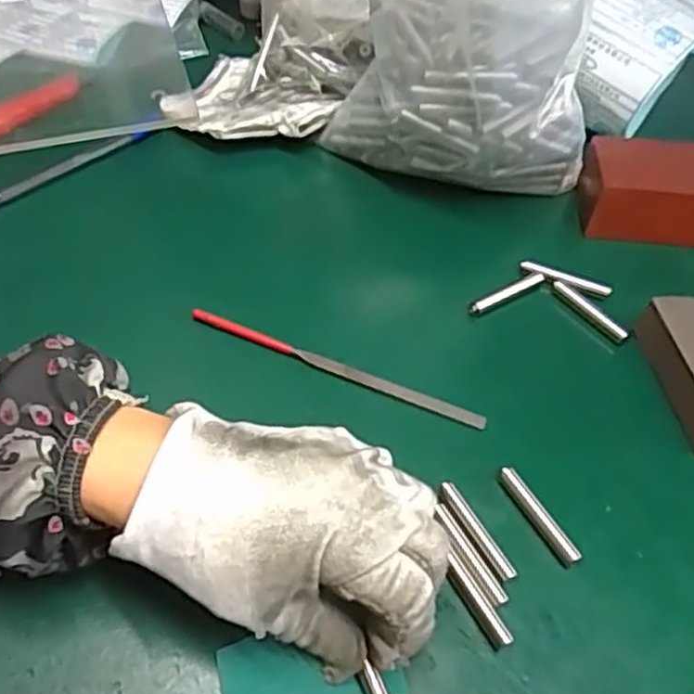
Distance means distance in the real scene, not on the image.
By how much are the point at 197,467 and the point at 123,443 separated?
0.029 meters

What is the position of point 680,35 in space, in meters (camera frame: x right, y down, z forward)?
(0.197, -0.186, 0.478)

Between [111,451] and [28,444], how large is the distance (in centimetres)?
2.8

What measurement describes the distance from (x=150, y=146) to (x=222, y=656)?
0.337 metres

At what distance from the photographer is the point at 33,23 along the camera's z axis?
558 millimetres

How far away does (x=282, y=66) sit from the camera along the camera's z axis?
524mm

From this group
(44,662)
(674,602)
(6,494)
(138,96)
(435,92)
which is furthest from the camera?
(138,96)

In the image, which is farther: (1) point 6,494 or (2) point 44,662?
(2) point 44,662

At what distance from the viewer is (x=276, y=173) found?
49.7 centimetres

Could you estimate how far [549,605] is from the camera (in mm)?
300

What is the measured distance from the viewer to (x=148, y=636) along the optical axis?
274 mm

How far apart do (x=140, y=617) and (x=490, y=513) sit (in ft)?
0.508

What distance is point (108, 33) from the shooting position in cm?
56.2

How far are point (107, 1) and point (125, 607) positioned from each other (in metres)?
0.509

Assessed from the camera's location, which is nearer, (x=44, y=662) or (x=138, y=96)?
(x=44, y=662)

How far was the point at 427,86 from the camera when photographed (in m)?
0.421

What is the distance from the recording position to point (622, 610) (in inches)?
11.88

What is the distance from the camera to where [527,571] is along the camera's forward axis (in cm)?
30.9

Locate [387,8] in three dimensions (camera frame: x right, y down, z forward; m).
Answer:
(0.020, -0.190, 0.432)

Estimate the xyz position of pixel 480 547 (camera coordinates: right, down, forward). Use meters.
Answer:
(0.053, 0.083, 0.307)

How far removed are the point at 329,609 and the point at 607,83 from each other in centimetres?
38.1

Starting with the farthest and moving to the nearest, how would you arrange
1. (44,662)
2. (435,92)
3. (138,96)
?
(138,96) → (435,92) → (44,662)
